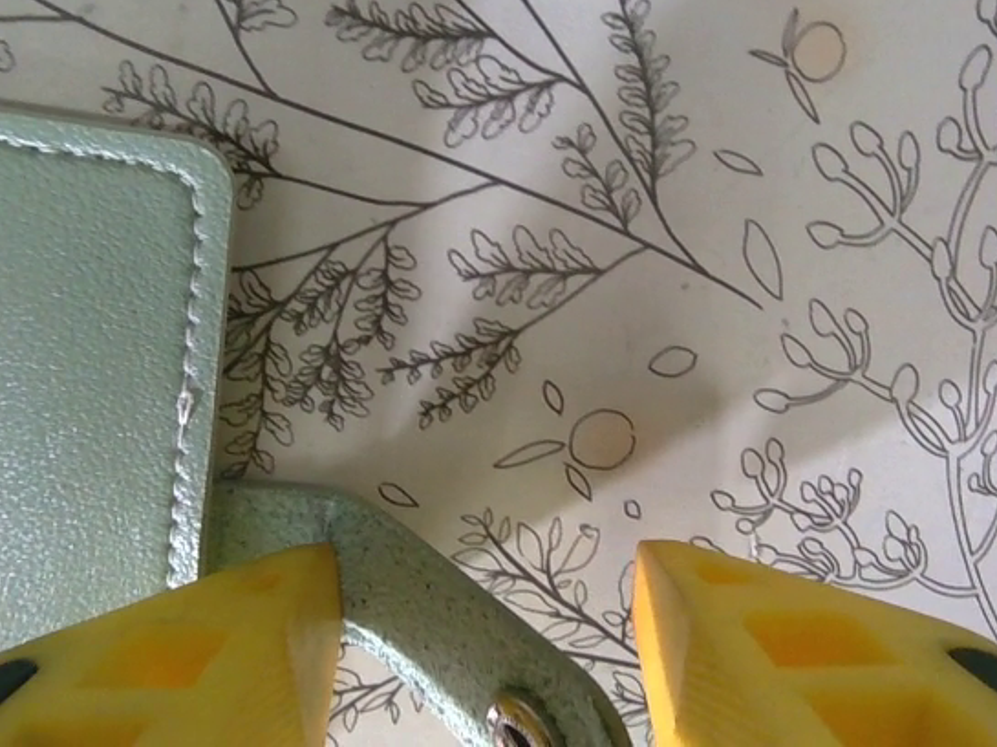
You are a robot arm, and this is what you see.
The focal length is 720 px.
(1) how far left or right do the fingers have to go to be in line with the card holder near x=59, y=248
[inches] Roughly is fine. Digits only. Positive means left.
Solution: 2
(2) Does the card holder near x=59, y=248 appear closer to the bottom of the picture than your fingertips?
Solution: no
